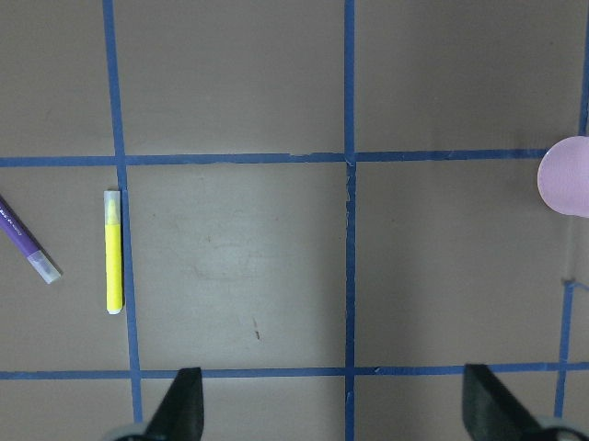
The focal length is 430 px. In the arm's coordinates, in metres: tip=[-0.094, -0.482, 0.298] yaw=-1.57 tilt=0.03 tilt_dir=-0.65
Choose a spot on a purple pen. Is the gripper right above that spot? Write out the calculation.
Purple pen: pixel (25, 243)
Where the gripper would land: (306, 249)
Offset right in the picture ≈ -0.298 m
Offset up in the picture ≈ 0.015 m
Picture right, in the arm's axes = (cos(yaw), sin(yaw)) = (cos(-1.57), sin(-1.57)) = (0.001, -1.000)
Picture up, in the arm's axes = (-sin(yaw), cos(yaw)) = (1.000, 0.001)
Move = offset right × picture right + offset up × picture up = -0.298 × (0.001, -1.000) + 0.015 × (1.000, 0.001) = (0.015, 0.298) m
Goal = tip + move = (-0.094, -0.482) + (0.015, 0.298) = (-0.079, -0.184) m
Distance to move = √(0.015² + 0.298²) = 0.298 m
Lined up (within 0.02 m)? 0.298 ≥ 0.02, so no
